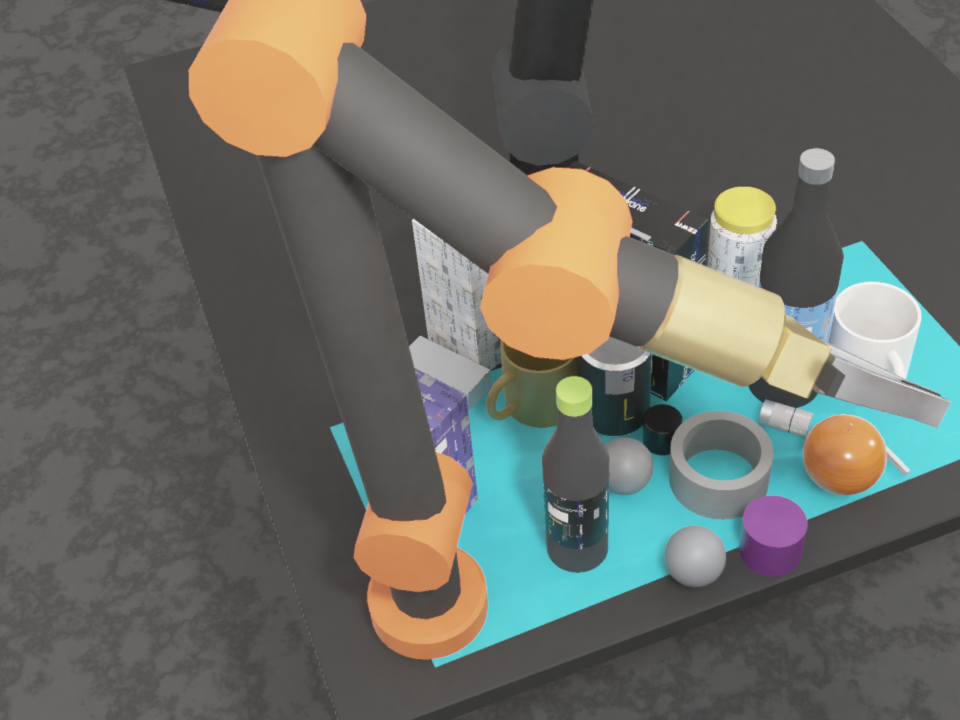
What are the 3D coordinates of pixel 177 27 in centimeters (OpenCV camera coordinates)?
(-69.7, -76.6, 308.5)

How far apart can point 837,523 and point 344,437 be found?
1.662 ft

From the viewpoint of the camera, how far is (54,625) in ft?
6.61

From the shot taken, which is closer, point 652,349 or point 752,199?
point 652,349

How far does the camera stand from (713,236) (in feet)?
4.67

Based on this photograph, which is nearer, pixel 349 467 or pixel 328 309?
pixel 328 309

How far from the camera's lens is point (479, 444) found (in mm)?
1388

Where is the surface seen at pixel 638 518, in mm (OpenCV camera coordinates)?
(155, 155, 1313)

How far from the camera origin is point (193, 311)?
245.0cm

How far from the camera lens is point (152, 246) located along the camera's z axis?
2578 mm

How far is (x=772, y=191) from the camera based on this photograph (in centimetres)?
162.4

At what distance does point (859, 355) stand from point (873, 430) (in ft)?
0.30

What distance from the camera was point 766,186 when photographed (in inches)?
64.22

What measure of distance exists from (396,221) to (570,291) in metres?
0.84

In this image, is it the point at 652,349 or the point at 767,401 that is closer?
the point at 652,349

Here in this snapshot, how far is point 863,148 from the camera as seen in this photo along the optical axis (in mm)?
1667

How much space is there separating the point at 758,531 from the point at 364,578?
0.38 m
